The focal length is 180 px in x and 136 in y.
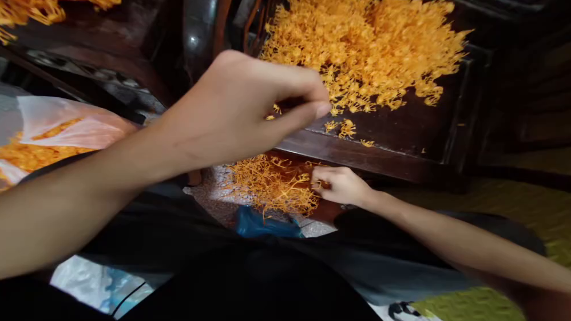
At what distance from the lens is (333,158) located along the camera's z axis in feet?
1.388

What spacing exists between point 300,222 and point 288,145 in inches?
18.69

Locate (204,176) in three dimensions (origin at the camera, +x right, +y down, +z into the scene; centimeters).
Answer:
(-30.8, 7.9, 63.7)

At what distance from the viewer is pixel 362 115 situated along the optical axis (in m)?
0.464

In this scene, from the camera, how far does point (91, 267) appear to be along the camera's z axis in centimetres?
26.2

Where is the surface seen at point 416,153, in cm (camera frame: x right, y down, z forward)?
(29.9, -1.7, 49.0)

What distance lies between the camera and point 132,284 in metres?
0.299

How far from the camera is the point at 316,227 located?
727 millimetres

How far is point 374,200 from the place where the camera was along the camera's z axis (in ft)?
1.095

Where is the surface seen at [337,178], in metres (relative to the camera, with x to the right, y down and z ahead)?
(0.087, 0.043, 0.332)

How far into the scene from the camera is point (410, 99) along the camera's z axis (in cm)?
51.3

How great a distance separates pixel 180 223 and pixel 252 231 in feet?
0.961

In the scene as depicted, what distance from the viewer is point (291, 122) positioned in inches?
5.19

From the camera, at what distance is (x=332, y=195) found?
0.346m

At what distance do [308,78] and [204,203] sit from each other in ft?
2.148

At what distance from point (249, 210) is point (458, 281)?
0.492m

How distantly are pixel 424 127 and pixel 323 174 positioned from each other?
1.105 feet
